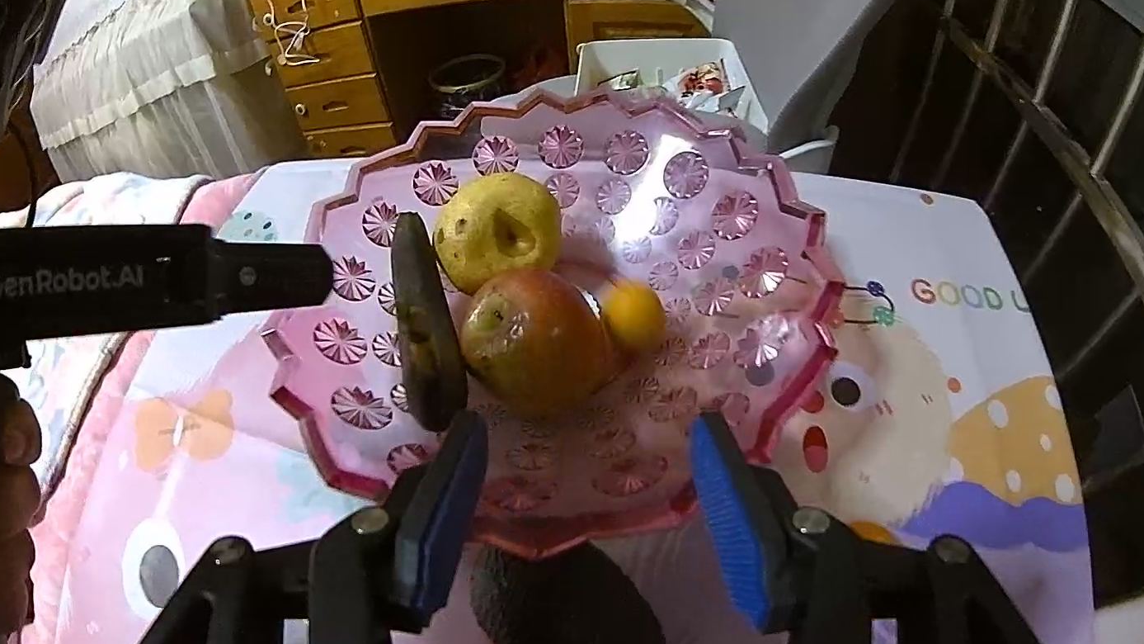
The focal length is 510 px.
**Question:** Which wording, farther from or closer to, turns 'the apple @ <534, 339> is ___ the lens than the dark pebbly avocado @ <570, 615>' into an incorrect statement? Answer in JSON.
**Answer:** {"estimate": "closer to"}

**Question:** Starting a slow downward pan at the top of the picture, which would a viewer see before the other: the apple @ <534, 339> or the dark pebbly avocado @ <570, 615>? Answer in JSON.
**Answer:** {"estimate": "the apple"}

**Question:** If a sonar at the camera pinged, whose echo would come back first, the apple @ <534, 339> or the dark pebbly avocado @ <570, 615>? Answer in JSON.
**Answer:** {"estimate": "the dark pebbly avocado"}

